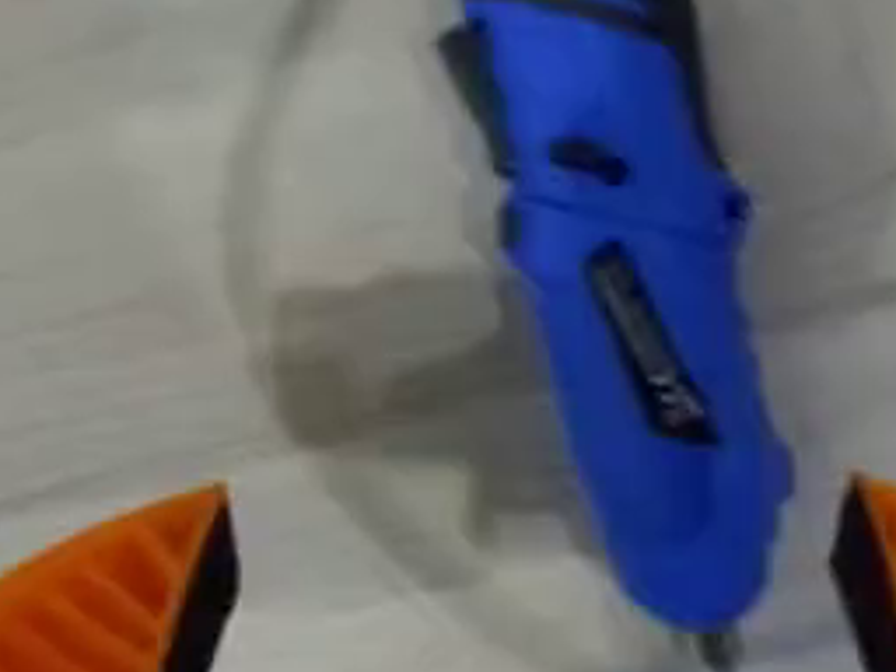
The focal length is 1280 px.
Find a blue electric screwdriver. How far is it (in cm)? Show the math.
Position in the image: (575, 47)
Edges: (525, 289), (745, 228)
Size in the image = sqrt((745 - 525)**2 + (289 - 228)**2) = 228 px
Actual size ~ 5.0 cm
Distance from the camera = focal length * actual size / size in the image = 1280 * 5.0 / 228 = 28.1 cm
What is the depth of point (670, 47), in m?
0.270
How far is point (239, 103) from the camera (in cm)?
30.6
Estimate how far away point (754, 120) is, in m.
0.307
